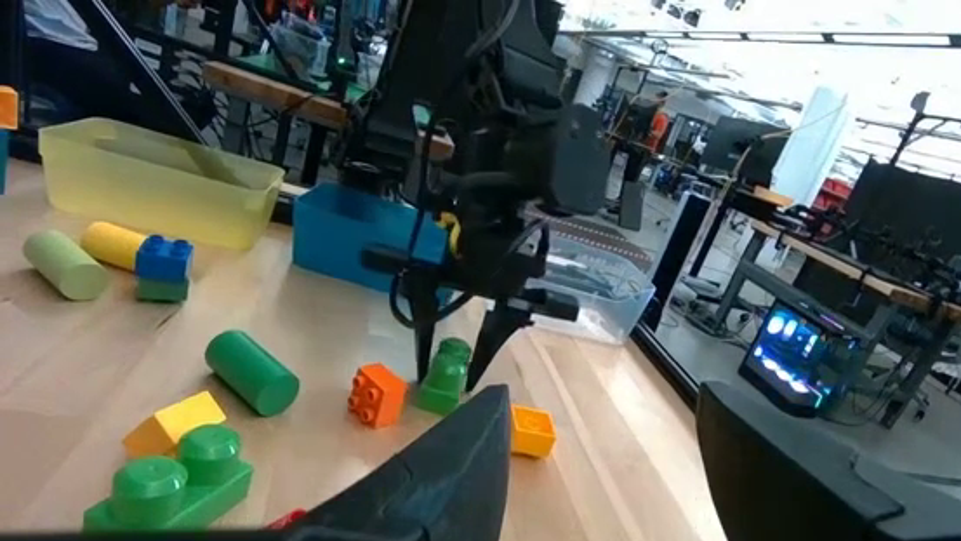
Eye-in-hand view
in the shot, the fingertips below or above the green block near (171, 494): Above.
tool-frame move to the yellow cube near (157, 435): 20.1 cm to the left; 9.7 cm down; 14.0 cm forward.
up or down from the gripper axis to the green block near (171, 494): Down.
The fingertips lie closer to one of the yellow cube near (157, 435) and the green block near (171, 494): the green block.
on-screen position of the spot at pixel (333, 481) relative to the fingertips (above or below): Below.
